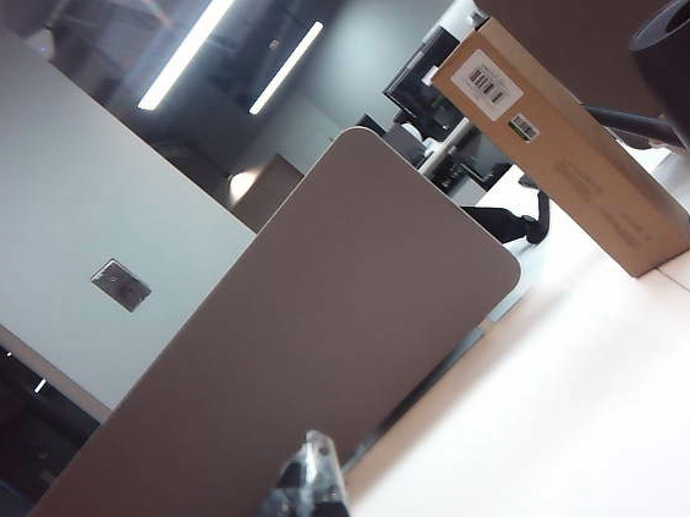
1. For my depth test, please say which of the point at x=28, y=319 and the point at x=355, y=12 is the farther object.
The point at x=355, y=12.
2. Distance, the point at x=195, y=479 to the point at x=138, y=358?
Around 0.769 m.
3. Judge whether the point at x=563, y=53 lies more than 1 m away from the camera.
No.
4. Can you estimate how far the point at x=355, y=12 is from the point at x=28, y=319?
Around 4.367 m.
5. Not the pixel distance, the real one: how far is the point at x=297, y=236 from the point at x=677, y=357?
Around 0.478 m.
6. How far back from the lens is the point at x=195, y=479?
Around 0.906 m.
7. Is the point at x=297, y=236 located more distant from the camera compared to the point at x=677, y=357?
Yes.
